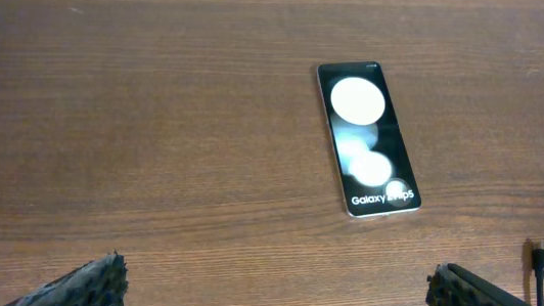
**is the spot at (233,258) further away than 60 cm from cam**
no

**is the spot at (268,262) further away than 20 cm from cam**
yes

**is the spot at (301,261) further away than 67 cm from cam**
no

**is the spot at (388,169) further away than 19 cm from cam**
yes

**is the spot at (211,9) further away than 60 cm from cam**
no

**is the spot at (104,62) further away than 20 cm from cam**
yes

